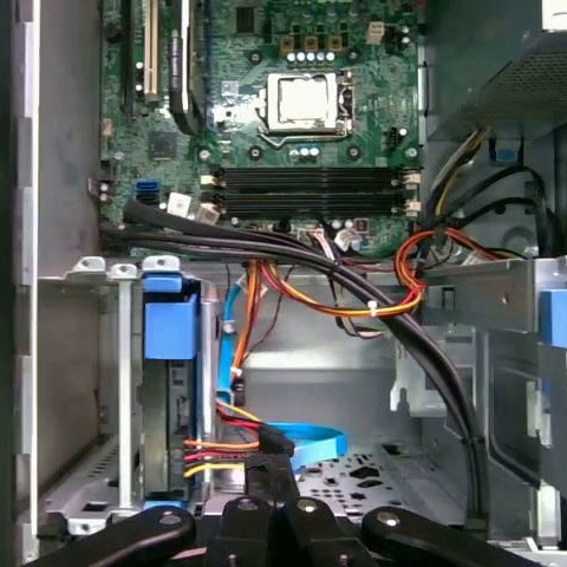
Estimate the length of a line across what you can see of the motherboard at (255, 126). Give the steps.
True size ≈ 24.4 cm
Opposite edges: (101, 125), (418, 128)
Apparent size = √((418 − 101)² + (128 − 125)²) = 317 px
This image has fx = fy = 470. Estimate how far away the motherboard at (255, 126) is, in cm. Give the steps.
Depth = focal length × true size / apparent size = 470 × 24.4 / 317 = 36.2 cm
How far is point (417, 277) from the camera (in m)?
0.337
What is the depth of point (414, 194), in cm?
33.9
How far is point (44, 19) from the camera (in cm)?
27.2
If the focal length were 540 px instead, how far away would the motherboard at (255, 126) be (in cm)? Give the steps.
Depth = focal length × true size / apparent size = 540 × 24.4 / 317 = 41.6 cm
